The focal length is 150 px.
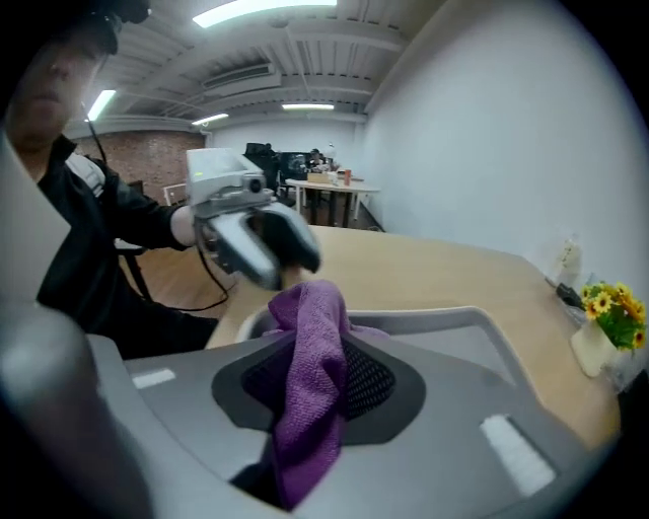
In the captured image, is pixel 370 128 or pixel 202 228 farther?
pixel 370 128

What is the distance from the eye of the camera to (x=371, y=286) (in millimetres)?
208

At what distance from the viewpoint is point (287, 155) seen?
364.6cm

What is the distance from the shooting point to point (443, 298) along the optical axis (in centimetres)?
19.0

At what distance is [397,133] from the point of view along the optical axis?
1.704 meters

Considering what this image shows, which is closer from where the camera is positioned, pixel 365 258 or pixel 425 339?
pixel 425 339

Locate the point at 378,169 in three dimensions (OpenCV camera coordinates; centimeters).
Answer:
(101.4, -160.2, 250.1)

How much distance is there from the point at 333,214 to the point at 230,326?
1465 mm

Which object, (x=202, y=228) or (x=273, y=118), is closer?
(x=202, y=228)

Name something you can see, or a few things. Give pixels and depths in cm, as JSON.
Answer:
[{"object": "cloth", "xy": [316, 339], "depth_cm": 8.6}]

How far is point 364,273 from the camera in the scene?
0.766 feet

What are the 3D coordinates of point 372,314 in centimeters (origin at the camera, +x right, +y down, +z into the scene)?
(4.5, 5.3, 13.2)

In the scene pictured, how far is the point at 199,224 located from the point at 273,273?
105mm

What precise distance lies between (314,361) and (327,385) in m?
0.016

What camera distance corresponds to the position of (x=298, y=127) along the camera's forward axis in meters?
3.471

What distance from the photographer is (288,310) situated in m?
0.116

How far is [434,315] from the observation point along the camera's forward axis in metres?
0.132

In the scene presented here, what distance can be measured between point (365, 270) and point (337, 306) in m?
0.143
